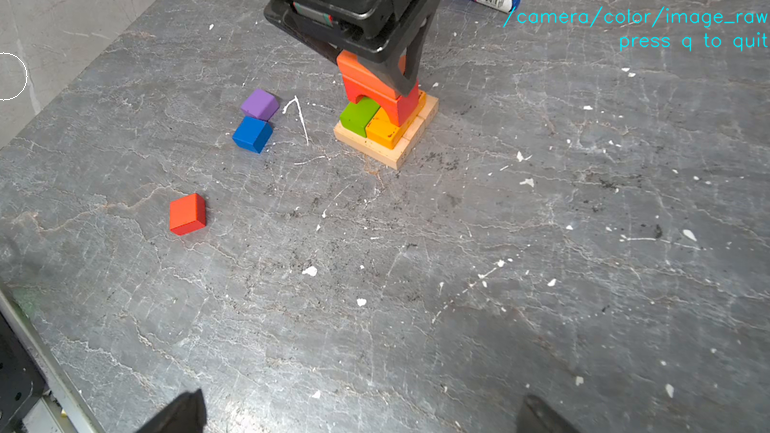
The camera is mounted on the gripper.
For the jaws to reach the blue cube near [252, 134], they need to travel 10.6 cm to the left, 1.4 cm up and 27.6 cm forward.
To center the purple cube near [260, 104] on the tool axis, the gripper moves 10.3 cm to the left and 3.7 cm up.
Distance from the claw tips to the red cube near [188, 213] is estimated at 27.7 cm.
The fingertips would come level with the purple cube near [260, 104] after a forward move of 30.5 cm.
